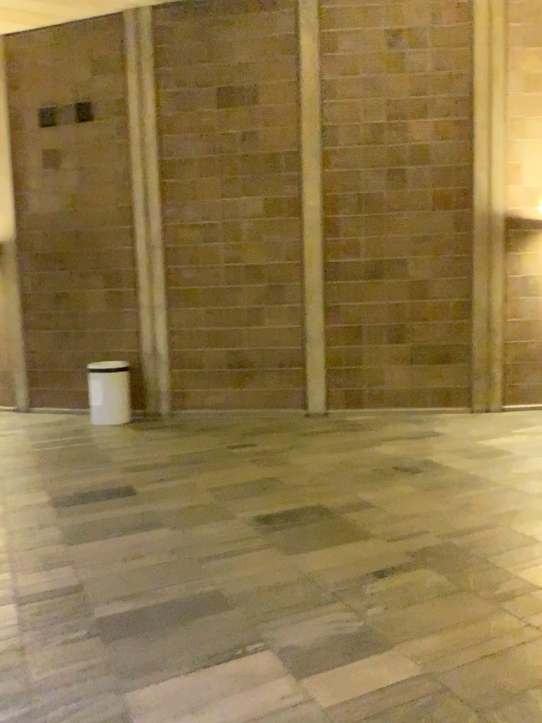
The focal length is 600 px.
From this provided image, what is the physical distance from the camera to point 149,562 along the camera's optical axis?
327cm

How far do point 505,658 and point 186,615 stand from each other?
1.34 meters

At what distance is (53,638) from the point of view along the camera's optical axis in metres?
2.55

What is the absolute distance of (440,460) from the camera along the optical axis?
195 inches

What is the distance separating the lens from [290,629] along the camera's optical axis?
8.39 ft

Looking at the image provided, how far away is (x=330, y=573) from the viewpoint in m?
3.08

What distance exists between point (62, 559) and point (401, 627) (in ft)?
6.13

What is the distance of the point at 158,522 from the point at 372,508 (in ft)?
4.61

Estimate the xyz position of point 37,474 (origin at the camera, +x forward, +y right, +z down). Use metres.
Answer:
(4.88, -1.89, 0.98)

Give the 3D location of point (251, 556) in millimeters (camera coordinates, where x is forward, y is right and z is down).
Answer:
(3316, -102, 1116)

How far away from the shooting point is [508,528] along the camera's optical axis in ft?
11.7

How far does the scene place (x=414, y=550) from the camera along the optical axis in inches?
131

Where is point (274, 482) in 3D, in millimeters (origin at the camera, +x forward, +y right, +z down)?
(4605, 31, 989)

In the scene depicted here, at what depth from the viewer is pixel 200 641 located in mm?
2492

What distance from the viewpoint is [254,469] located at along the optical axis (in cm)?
498
